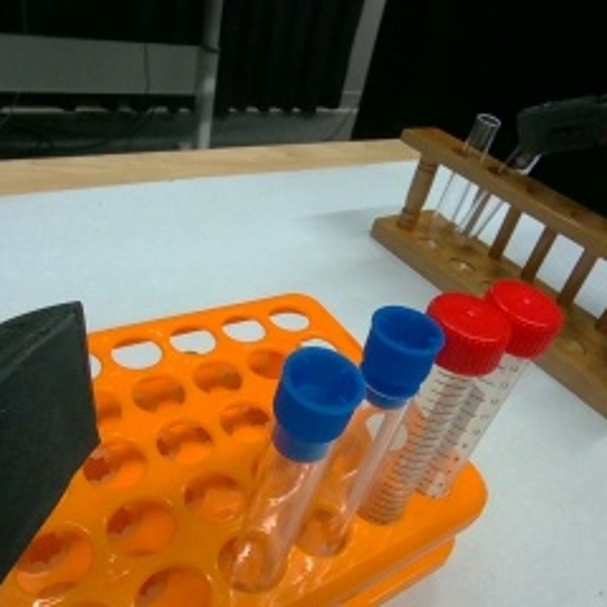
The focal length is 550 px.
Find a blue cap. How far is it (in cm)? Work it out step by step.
Pixel: (322, 385)
Opposite edges: (281, 449), (339, 355)
Span in the image = √((339 − 281)² + (449 − 355)²) = 110 px
Actual span ≈ 2.2 cm
Distance = focal length × actual span ÷ span in the image = 550 × 2.2 ÷ 110 = 11.0 cm
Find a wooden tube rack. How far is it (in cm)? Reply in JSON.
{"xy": [590, 360], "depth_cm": 32.5}
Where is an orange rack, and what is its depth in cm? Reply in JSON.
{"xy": [140, 529], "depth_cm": 15.5}
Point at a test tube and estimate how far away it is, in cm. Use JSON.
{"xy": [403, 345], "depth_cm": 11.9}
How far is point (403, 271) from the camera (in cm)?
39.2
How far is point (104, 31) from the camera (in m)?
1.833
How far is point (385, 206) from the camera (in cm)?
47.7
